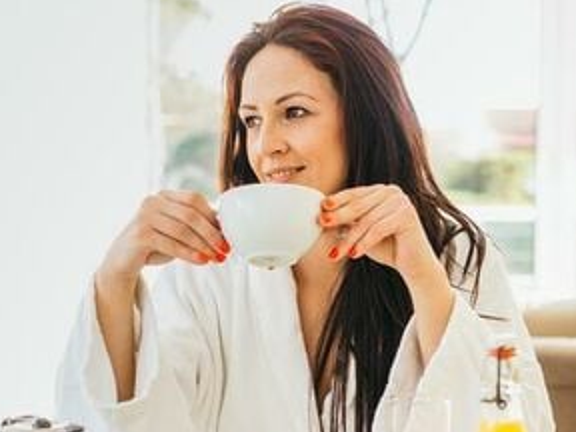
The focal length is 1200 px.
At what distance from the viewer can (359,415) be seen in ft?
4.86

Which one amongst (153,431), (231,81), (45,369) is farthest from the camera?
(45,369)

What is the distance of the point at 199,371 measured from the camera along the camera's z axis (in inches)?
61.8

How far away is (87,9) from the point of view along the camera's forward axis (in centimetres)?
456

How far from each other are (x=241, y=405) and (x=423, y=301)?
315 millimetres

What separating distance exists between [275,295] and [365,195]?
1.19ft

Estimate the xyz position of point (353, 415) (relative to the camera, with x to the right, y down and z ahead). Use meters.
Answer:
(0.08, 0.25, 1.49)

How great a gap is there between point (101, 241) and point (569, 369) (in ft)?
7.29

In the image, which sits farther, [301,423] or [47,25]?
[47,25]

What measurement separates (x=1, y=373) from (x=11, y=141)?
86cm

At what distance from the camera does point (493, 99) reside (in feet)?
15.6

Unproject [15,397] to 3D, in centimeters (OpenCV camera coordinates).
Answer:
(-101, 68, 457)

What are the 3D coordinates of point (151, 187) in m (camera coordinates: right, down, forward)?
(-0.52, -0.11, 4.75)

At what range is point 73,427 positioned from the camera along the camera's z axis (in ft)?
3.60

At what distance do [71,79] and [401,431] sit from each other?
363 cm

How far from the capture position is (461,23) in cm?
474

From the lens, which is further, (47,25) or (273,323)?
(47,25)

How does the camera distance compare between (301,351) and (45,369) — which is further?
(45,369)

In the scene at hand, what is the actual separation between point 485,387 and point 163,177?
391 cm

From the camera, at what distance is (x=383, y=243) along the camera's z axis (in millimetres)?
1355

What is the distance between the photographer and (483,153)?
188 inches

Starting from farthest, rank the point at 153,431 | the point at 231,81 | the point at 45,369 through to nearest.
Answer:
the point at 45,369
the point at 231,81
the point at 153,431

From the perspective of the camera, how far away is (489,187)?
4784 mm
